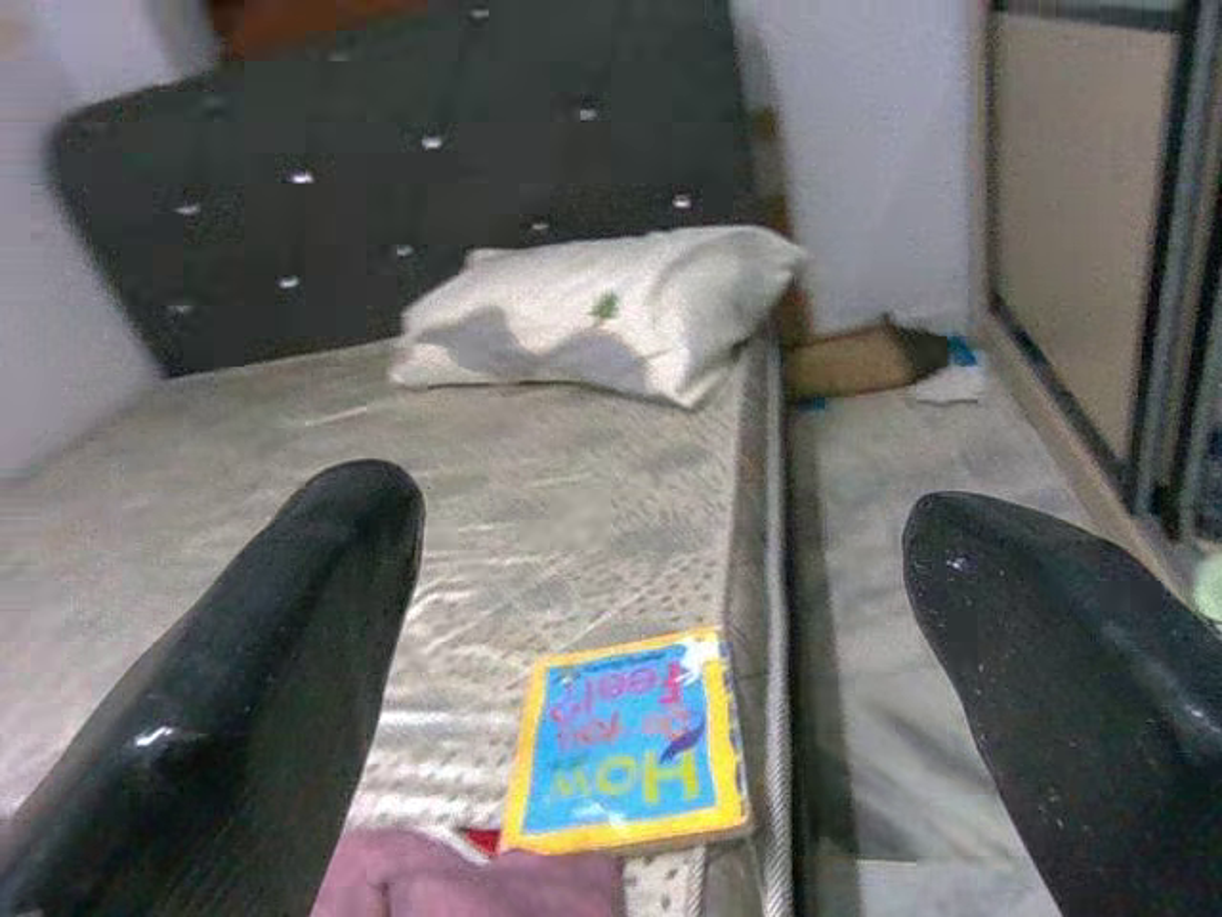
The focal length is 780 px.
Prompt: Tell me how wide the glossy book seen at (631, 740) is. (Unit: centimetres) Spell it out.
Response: sixteen centimetres

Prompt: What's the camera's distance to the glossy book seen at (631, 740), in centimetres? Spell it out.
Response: fifty-three centimetres

